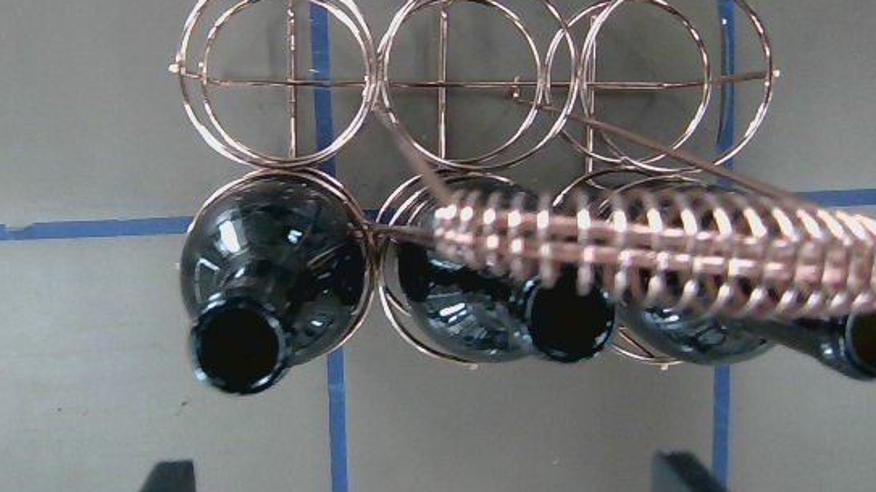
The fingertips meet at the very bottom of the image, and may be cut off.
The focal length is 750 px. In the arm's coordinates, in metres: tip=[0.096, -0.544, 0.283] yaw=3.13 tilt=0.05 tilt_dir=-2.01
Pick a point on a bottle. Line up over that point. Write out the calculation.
Bottle: at (275, 260)
Spot straight below the gripper: (376, 269)
Offset right in the picture ≈ -0.038 m
Offset up in the picture ≈ 0.035 m
Picture right, in the arm's axes = (cos(yaw), sin(yaw)) = (cos(3.13), sin(3.13)) = (-1.000, 0.012)
Picture up, in the arm's axes = (-sin(yaw), cos(yaw)) = (-0.012, -1.000)
Move = offset right * picture right + offset up * picture up = -0.038 * (-1.000, 0.012) + 0.035 * (-0.012, -1.000) = (0.038, -0.035) m
Target = tip + move = (0.096, -0.544) + (0.038, -0.035) = (0.134, -0.579) m
Length of the move = sqrt(0.038^2 + (-0.035)^2) = 0.052 m
Lined up before moving (within 0.02 m)? 0.052 >= 0.02, so no
